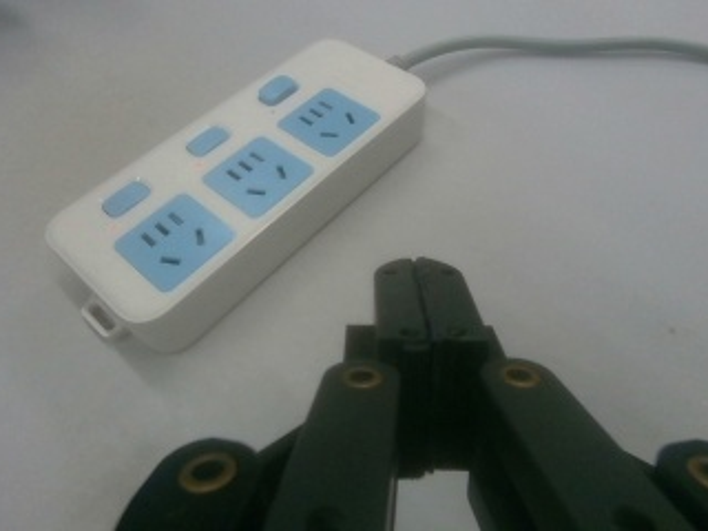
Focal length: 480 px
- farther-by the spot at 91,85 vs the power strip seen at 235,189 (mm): 89
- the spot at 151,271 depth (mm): 174
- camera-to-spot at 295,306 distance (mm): 198
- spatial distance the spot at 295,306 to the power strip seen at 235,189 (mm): 53
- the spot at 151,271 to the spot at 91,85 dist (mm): 172
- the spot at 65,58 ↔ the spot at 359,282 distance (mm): 243
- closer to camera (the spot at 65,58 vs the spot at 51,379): spot at 51,379
